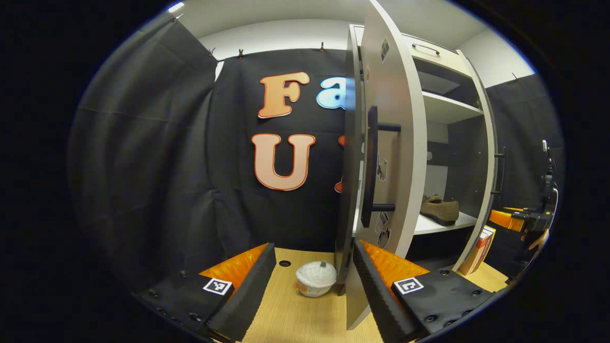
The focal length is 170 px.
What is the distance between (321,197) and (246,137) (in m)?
0.571

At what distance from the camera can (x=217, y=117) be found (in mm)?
880

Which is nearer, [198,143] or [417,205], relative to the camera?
[417,205]

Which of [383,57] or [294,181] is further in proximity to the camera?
[294,181]

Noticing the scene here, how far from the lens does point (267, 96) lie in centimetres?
86.6

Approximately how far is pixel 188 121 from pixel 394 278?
40.07 inches

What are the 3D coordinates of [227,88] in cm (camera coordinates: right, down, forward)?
(-51.8, -61.0, 87.8)

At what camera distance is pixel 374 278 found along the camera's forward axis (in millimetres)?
79

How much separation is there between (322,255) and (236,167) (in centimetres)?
77.2

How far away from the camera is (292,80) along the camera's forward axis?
84.0cm

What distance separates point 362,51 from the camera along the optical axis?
1.152 feet

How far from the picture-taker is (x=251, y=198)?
950 mm

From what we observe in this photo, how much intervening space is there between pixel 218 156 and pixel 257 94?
47.8cm

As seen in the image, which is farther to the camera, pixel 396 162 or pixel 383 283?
pixel 396 162

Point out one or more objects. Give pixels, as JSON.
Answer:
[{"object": "wood-grain table", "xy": [304, 323]}]

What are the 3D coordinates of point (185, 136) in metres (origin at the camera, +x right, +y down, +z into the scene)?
(-0.633, -0.206, 0.701)

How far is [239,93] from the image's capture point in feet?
2.914

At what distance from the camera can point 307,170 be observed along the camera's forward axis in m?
0.871
